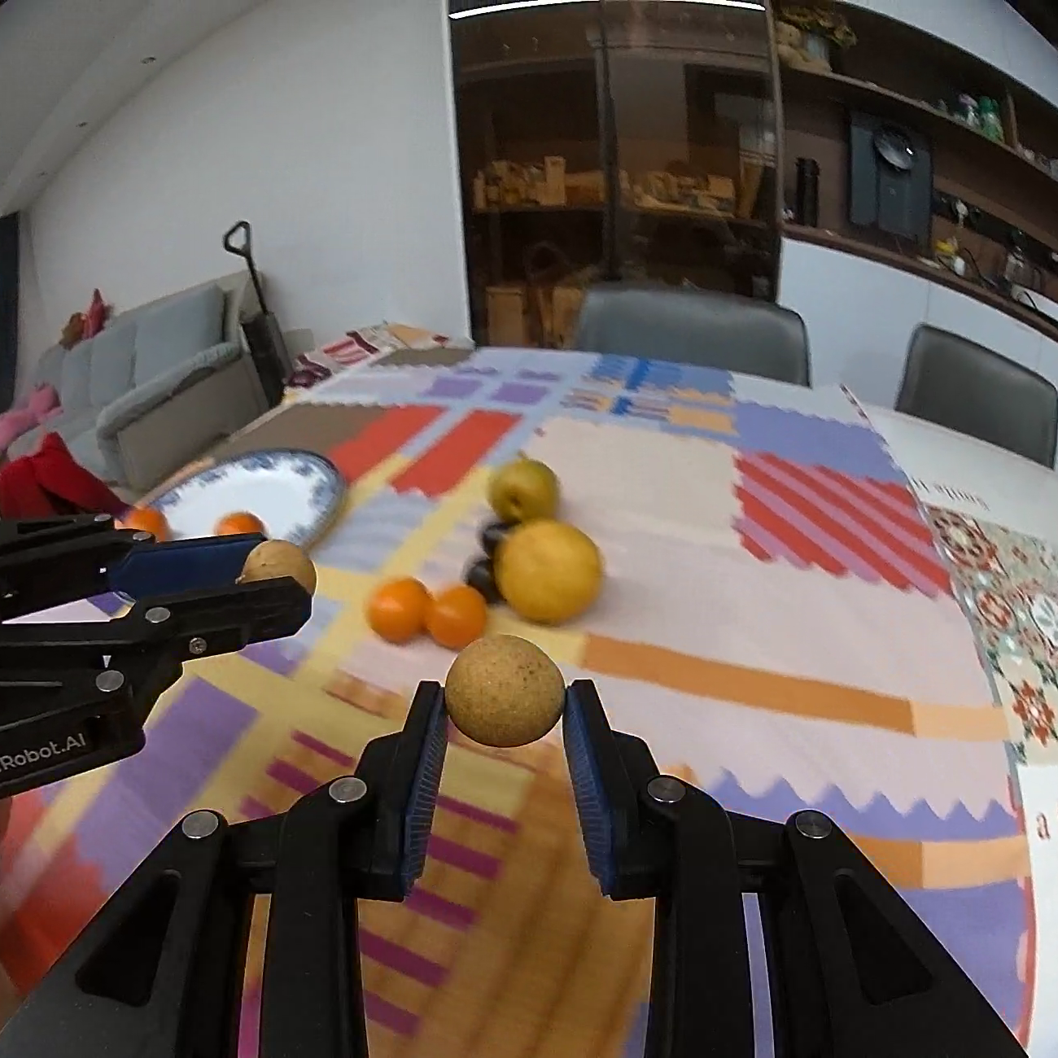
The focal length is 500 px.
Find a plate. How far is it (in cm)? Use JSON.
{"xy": [291, 490], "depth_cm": 39.1}
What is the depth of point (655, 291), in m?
0.659
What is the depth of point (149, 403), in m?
1.439
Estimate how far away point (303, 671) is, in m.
0.248
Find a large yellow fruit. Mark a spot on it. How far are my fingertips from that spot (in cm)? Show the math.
Where the fingertips would meet: pixel (509, 699), depth ≈ 12.9 cm
Large yellow fruit: pixel (548, 570), depth ≈ 24.0 cm
Ahead = object depth - fingertip depth = 24.0 - 12.9 = 11.1 cm
Right of the fingertips ≈ 2.0 cm
Down from the fingertips ≈ -3.2 cm
Straight-line distance = sqrt(ahead^2 + right^2 + down^2) = sqrt(11.1^2 + 2.0^2 + (-3.2)^2) = 11.7 cm
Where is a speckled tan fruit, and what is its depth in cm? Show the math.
Location: (504, 688)
Opposite edges: (495, 747), (513, 637)
Size in pixels = sqrt((513 - 495)^2 + (747 - 637)^2) = 111 px
True size ≈ 2.7 cm
Depth = focal length * true size / size in pixels = 500 * 2.7 / 111 = 12.2 cm
